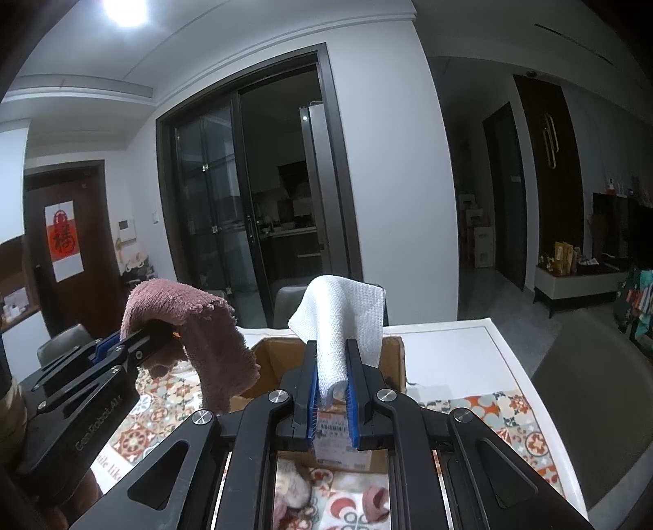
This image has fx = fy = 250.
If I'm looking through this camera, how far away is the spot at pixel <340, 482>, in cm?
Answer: 27.0 centimeters
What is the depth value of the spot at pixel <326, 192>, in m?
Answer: 1.573 meters
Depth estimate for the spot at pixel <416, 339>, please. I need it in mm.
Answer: 605 millimeters
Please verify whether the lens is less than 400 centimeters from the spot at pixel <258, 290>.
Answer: Yes
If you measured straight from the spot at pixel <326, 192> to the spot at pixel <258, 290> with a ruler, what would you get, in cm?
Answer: 89.2 centimeters
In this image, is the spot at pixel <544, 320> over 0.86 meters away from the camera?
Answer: Yes
